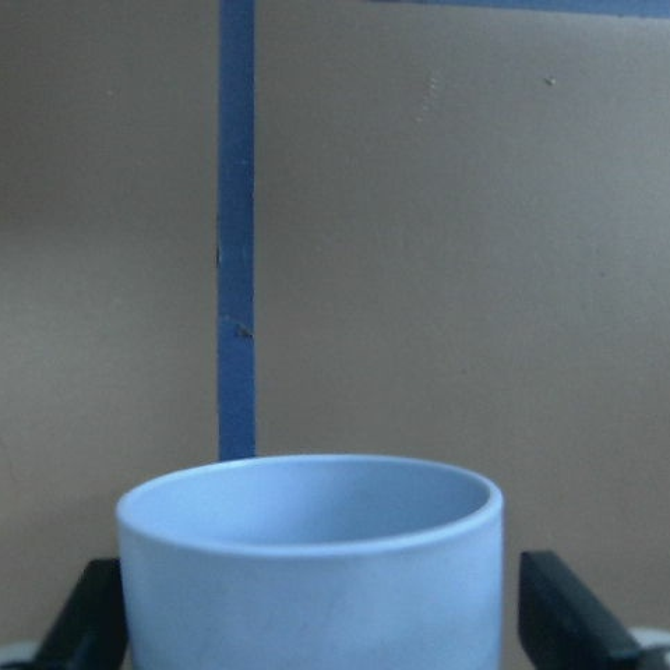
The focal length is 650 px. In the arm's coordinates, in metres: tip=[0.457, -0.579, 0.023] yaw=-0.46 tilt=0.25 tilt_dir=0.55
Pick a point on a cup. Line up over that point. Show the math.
Cup: at (309, 574)
Where the gripper would land: (317, 570)
Gap right in the image ≈ -0.011 m
Gap up in the image ≈ 0.011 m
Image right, in the arm's axes = (cos(yaw), sin(yaw)) = (cos(-0.46), sin(-0.46)) = (0.896, -0.444)
Image up, in the arm's axes = (-sin(yaw), cos(yaw)) = (0.444, 0.896)
Move = gap right × image right + gap up × image up = -0.011 × (0.896, -0.444) + 0.011 × (0.444, 0.896) = (-0.005, 0.015) m
Goal = tip + move = (0.457, -0.579) + (-0.005, 0.015) = (0.452, -0.564) m
Length of the move = √((-0.005)² + 0.015²) = 0.016 m
Lined up before moving (within 0.02 m)? 0.016 < 0.02, so yes
